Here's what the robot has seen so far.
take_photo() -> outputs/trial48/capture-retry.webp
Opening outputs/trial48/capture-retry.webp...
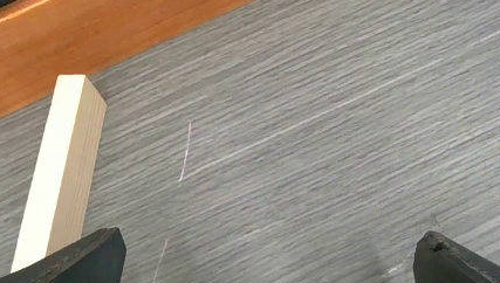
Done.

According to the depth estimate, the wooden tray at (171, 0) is 228 mm from the camera.
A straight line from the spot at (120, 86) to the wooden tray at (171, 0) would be 45 mm long.
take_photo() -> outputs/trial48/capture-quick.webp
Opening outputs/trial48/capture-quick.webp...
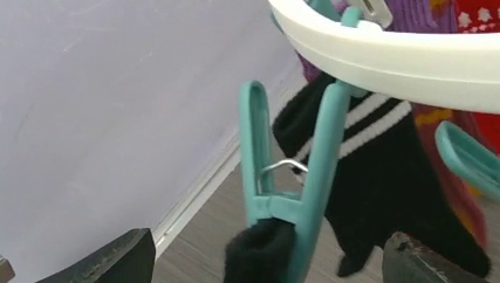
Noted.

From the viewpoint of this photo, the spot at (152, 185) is 752 mm away.
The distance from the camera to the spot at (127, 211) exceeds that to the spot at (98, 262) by 624 mm.
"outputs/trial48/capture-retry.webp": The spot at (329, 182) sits 200 mm from the camera.
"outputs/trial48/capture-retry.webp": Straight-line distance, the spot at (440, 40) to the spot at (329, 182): 83 mm.
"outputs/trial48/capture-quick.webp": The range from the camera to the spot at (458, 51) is 122 mm.
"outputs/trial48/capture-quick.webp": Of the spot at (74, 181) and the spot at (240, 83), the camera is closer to the spot at (74, 181).
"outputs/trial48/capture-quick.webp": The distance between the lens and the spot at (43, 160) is 631 mm.
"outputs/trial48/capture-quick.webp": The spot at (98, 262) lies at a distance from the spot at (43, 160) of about 562 mm.
